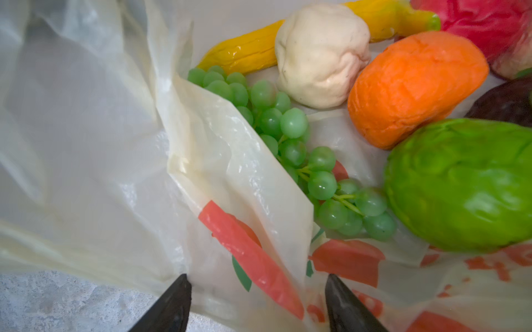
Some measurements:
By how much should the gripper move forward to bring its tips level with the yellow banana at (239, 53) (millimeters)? It's 133 mm.
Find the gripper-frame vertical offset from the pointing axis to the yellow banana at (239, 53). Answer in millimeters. In the gripper's frame, the vertical correction needed to align with the yellow banana at (239, 53) is 104 mm up.
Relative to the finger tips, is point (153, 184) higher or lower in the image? In the image, point (153, 184) appears higher than the finger tips.
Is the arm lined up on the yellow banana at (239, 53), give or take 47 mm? No.
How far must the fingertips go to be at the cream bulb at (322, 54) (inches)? The fingertips are 5.3 in from the cream bulb at (322, 54).
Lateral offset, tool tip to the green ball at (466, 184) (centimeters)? It's 10.1 cm right.
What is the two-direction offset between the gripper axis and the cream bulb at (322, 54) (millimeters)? The in-plane displacement from the gripper axis to the cream bulb at (322, 54) amounts to 41 mm right and 99 mm up.
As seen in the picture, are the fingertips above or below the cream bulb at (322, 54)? The fingertips appear below the cream bulb at (322, 54) in the picture.
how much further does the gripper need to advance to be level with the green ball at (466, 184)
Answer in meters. 0.018 m.
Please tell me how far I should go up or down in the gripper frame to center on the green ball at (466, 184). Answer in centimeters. The up/down offset of the green ball at (466, 184) from the tool axis, in gripper coordinates, is 4.4 cm up.
